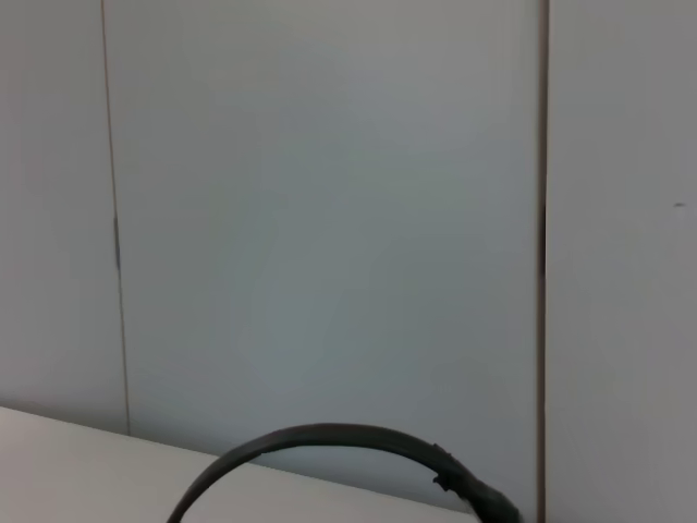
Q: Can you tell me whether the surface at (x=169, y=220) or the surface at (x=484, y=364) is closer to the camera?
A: the surface at (x=484, y=364)
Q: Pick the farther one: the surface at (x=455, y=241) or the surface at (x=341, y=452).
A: the surface at (x=341, y=452)
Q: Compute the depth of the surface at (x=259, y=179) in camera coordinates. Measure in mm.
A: 514 mm
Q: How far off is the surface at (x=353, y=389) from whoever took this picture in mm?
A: 499 mm
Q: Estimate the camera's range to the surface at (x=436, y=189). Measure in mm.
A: 444 mm
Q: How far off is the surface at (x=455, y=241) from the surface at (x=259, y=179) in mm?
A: 167 mm
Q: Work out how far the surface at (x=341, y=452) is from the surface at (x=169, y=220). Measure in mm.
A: 241 mm
